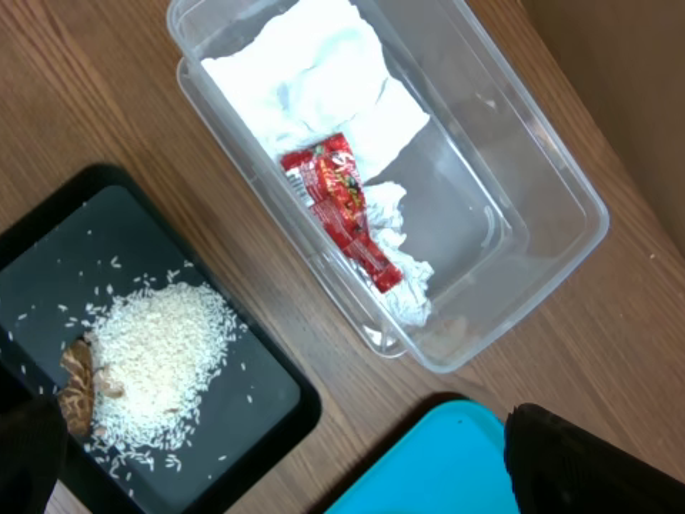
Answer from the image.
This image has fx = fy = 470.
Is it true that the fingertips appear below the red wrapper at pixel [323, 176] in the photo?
Yes.

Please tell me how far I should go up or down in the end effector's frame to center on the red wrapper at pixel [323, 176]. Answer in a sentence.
It's 33 mm down in the gripper's frame.

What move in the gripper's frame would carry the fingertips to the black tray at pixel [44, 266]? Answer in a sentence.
It's 200 mm left, 99 mm down and 265 mm forward in the gripper's frame.

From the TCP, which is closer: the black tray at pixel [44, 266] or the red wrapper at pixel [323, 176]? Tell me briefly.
Should be the red wrapper.

